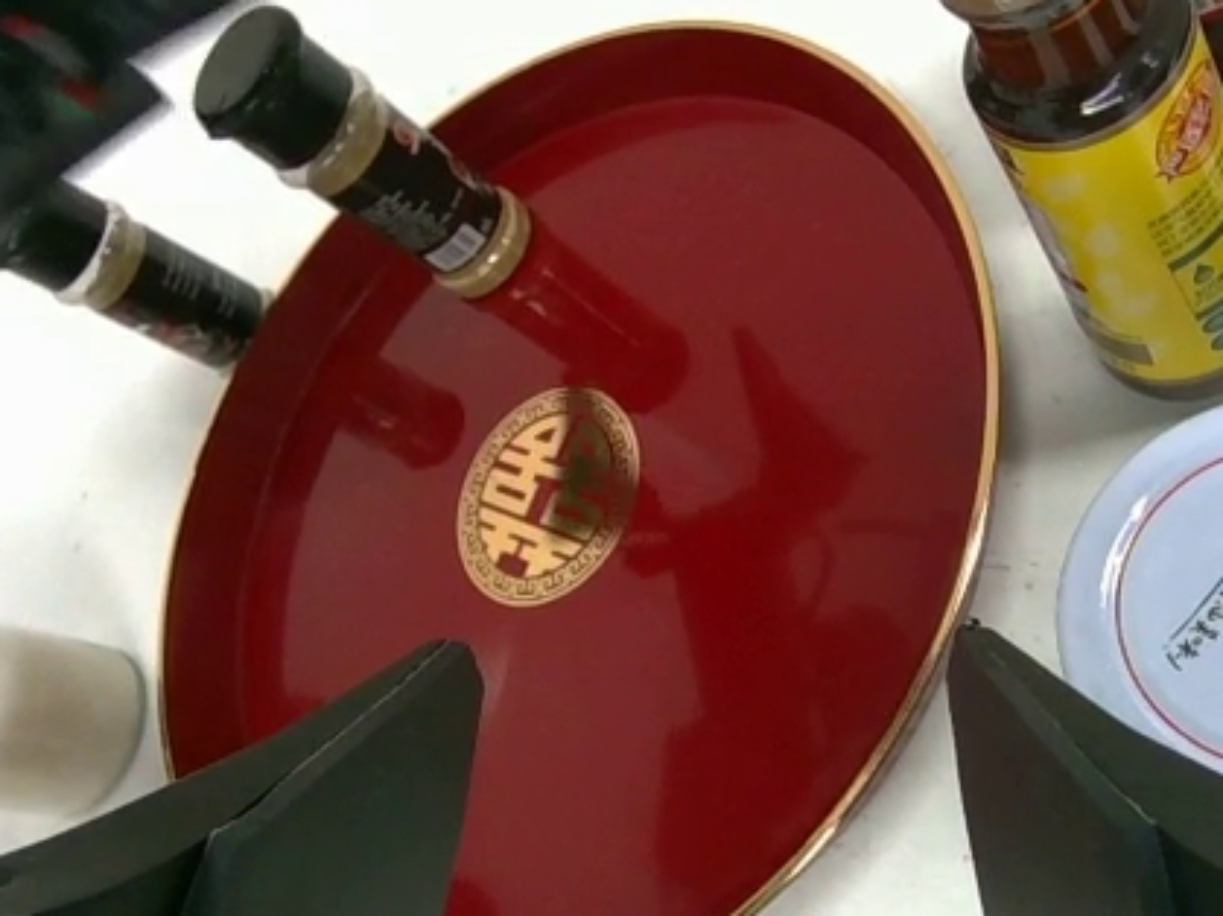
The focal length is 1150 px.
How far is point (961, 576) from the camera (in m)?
0.246
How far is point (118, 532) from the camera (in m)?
0.474
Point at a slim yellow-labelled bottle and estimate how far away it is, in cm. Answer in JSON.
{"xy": [1090, 77], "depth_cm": 17.6}
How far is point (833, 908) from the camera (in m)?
0.265
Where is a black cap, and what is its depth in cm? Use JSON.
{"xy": [272, 91], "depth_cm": 31.0}
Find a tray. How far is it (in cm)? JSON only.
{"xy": [739, 339], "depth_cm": 32.9}
